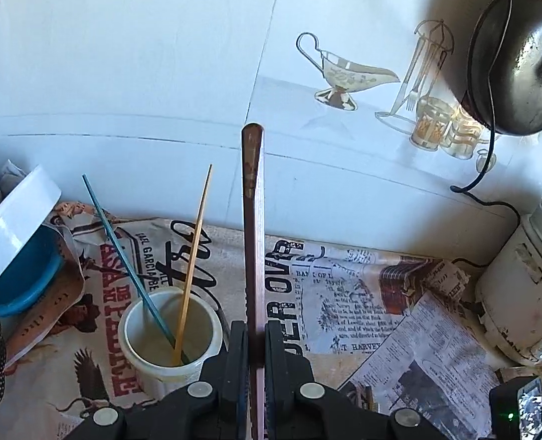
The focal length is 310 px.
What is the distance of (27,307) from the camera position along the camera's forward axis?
0.260 meters

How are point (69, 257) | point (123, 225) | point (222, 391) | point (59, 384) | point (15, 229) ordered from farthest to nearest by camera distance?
point (123, 225) > point (69, 257) > point (59, 384) > point (15, 229) > point (222, 391)

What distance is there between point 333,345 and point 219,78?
1.181ft

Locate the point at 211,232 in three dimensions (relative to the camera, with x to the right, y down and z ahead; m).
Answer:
(-0.078, 0.016, 0.397)

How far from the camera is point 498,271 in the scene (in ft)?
1.520

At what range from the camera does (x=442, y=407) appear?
0.324 meters

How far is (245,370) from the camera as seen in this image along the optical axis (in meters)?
0.085

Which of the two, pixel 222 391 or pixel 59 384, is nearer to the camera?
pixel 222 391

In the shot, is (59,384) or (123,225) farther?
(123,225)

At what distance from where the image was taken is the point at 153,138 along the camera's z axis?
0.347 meters

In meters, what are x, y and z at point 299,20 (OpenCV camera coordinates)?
(0.032, -0.217, 0.280)

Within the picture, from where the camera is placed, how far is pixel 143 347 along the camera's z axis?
258 millimetres

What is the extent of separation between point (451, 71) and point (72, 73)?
468 millimetres

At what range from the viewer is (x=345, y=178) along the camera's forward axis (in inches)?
16.23

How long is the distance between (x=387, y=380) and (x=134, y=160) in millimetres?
441

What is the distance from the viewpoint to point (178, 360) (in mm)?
266

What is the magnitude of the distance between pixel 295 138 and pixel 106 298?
0.314 metres

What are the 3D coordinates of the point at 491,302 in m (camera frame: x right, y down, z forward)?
(0.419, 0.141, 0.454)

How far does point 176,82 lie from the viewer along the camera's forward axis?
1.013ft

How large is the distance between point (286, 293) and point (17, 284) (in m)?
0.359

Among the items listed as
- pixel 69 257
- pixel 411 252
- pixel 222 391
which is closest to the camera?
pixel 222 391

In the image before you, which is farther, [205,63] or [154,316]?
[205,63]

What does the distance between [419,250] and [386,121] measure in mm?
266
